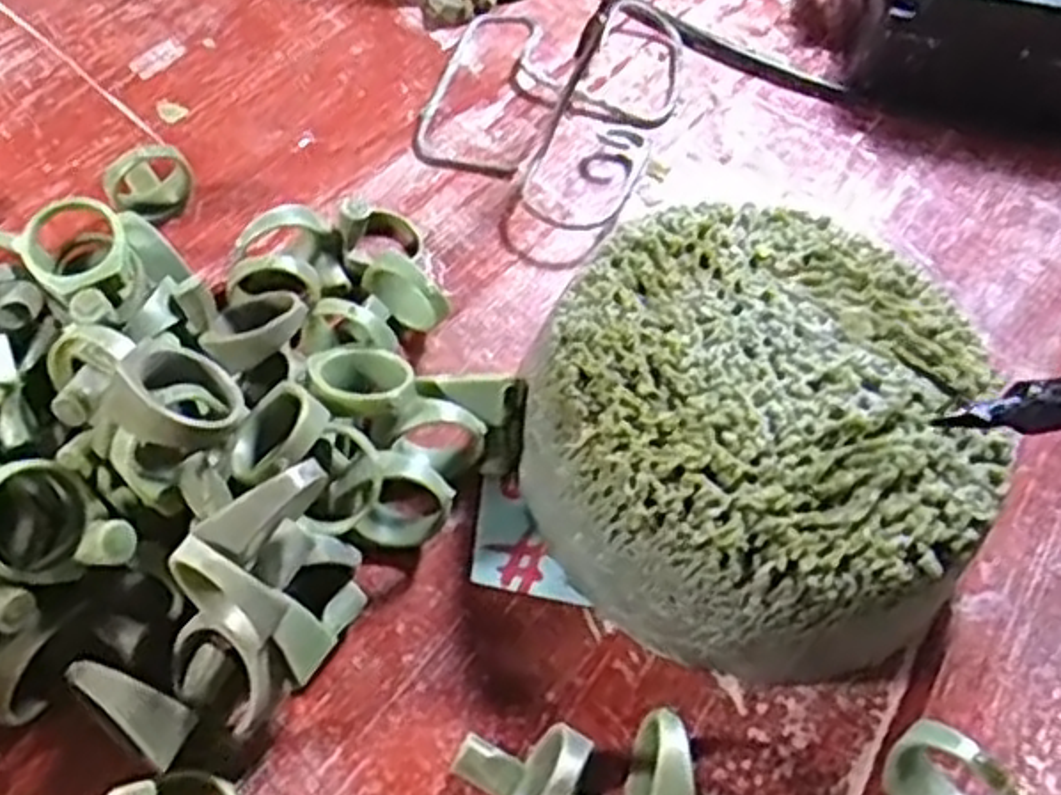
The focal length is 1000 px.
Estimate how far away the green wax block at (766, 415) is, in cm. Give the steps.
Edges: (519, 450), (1015, 450)
Real size ~ 11.8 cm
Size in pixels = 1015 - 519 = 496 px
Depth = focal length * real size / size in pixels = 1000 * 11.8 / 496 = 23.8 cm
